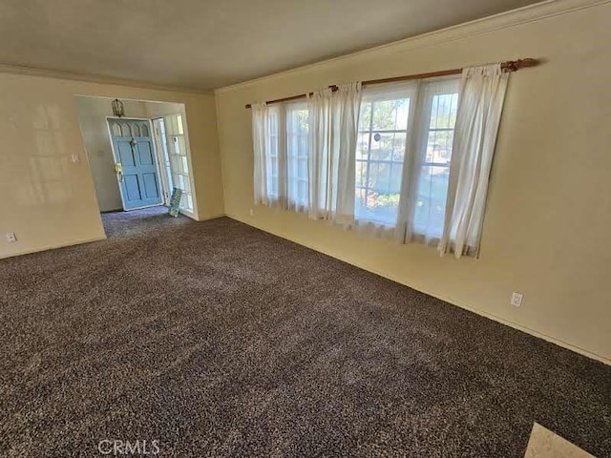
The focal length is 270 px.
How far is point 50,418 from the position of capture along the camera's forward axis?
150cm

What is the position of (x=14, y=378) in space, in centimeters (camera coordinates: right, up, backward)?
(-187, -96, -176)

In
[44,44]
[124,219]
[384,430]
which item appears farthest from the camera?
[124,219]

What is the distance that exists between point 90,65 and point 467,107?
4.14 metres

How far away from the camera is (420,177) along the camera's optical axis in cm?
257

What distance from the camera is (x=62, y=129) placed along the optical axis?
377cm

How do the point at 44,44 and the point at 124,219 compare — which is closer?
the point at 44,44

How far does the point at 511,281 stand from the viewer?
88.9 inches

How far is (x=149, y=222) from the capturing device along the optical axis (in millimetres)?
5297

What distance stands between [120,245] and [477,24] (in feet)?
16.0

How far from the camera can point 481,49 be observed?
6.96 ft

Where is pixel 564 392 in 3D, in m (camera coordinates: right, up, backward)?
(1.60, -1.01, -1.69)

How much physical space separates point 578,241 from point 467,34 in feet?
5.77

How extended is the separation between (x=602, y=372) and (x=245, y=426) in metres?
2.36

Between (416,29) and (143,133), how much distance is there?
622 centimetres

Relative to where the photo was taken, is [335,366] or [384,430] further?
[335,366]

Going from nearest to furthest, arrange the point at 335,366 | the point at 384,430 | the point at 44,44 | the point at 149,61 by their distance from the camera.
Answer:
the point at 384,430
the point at 335,366
the point at 44,44
the point at 149,61

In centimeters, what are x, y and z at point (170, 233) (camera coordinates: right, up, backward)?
(-230, -7, -466)

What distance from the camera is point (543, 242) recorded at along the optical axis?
2059 mm

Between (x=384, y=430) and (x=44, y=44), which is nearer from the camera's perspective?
(x=384, y=430)

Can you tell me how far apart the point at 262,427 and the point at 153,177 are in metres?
6.66

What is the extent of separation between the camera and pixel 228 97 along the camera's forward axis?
4.81 meters

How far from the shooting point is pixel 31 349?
201 centimetres
